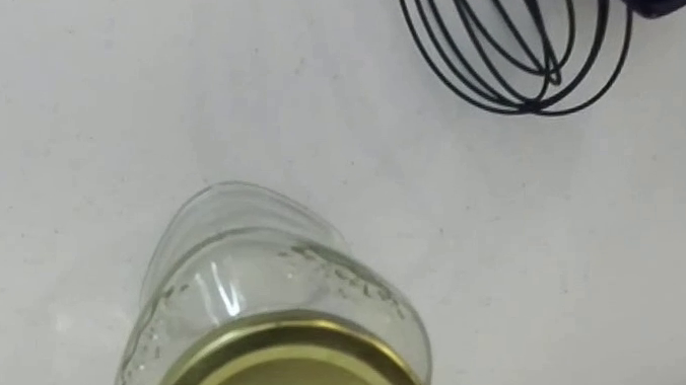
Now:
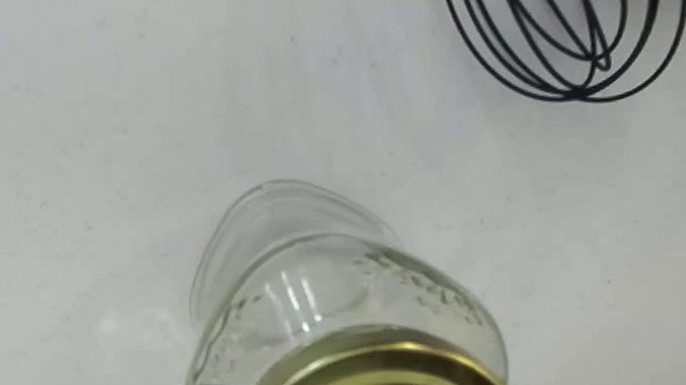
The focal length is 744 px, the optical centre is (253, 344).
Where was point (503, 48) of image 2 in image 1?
[460, 61]
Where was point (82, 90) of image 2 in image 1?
[48, 97]
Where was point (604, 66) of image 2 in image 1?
[555, 80]
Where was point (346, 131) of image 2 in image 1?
[307, 140]
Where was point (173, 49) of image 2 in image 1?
[137, 58]
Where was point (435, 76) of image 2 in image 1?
[394, 88]
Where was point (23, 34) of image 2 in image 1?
out of view
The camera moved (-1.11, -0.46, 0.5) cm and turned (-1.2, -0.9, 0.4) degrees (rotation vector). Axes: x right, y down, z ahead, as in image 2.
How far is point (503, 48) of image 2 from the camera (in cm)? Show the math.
Match in image 1: (460, 61)
Lens distortion: small
Corrected for the turn = (460, 61) rotated by (1.2, 0.9, -0.4) degrees = (472, 40)
Shift in x = 472 - 503 = -31 px
Pixels from centre = 472 - 253 = 219 px
Depth = (focal length · move right - pixels from centre · move ahead) / shift = (744 · (-1.11) - 219 · 0.5) / (-31) = (-825.84 - 109.5) / (-31) = -935.34 / (-31) = 30.2 cm
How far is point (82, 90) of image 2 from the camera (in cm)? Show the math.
Match in image 1: (48, 97)
Lens distortion: small
Corrected for the turn = (48, 97) rotated by (1.2, 0.9, -0.4) degrees = (57, 82)
Shift in x = 57 - 82 = -25 px
Pixels from centre = 57 - 253 = -196 px
Depth = (focal length · move right - pixels from centre · move ahead) / shift = (744 · (-1.11) - (-196) · 0.5) / (-25) = (-825.84 - (-98)) / (-25) = -727.84 / (-25) = 29.1 cm
